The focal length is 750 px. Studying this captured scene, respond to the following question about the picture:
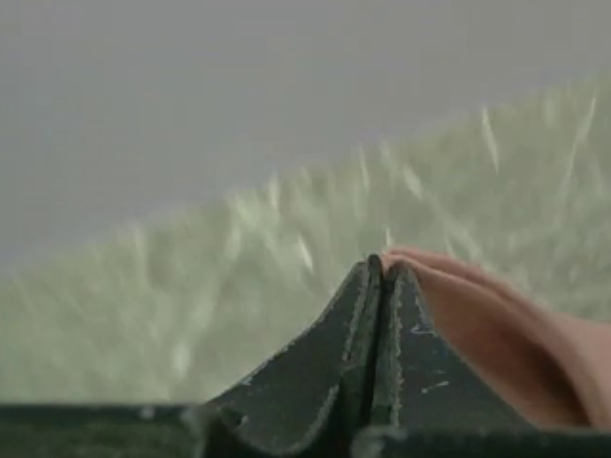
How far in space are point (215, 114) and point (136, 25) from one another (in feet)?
0.290

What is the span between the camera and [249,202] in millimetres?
577

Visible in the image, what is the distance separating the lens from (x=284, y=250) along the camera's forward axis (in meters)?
0.546

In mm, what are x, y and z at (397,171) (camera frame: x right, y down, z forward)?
(72, -45, 579)

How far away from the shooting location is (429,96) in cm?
57.4

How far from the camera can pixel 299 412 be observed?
0.261 ft

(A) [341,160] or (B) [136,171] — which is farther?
(A) [341,160]

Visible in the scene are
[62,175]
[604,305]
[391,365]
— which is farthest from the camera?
[62,175]

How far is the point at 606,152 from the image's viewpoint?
56.6cm

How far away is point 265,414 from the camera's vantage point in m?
0.079

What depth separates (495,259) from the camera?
518 mm

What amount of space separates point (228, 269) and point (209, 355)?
6.7 centimetres

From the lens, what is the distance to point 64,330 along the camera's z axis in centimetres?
52.7

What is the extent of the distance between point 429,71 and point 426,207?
0.336 ft

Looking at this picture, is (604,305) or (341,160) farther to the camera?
(341,160)

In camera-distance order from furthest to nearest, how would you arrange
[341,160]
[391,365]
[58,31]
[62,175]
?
1. [341,160]
2. [62,175]
3. [58,31]
4. [391,365]

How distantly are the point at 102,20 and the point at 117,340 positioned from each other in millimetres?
206

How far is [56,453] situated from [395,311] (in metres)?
0.084

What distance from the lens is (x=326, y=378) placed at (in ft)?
0.297

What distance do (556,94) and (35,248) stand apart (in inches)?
16.64

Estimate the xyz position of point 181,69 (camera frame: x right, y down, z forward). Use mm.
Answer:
(-77, -100, 482)

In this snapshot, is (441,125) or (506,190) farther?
(441,125)

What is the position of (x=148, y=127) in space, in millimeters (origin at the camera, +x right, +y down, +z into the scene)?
(-101, -67, 509)
